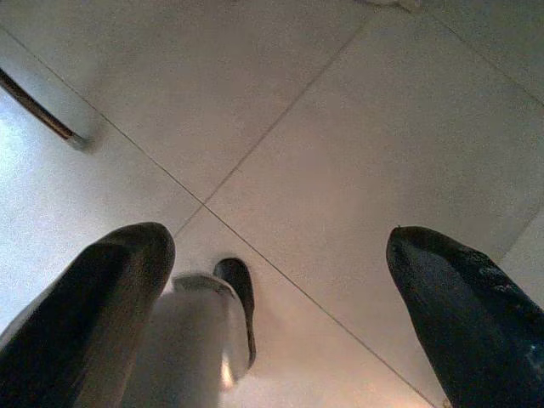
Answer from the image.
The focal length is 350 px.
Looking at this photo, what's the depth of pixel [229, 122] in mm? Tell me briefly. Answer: The camera is 627mm from pixel [229, 122].
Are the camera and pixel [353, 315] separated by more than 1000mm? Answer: no
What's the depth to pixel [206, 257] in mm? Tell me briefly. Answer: About 613mm.
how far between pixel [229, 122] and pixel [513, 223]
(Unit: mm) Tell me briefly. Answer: Close to 542mm.
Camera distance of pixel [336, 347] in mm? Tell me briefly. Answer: It's 593mm away.
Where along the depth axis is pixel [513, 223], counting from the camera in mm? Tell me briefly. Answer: 613mm from the camera.
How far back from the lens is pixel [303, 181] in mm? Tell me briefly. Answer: It's about 615mm away.
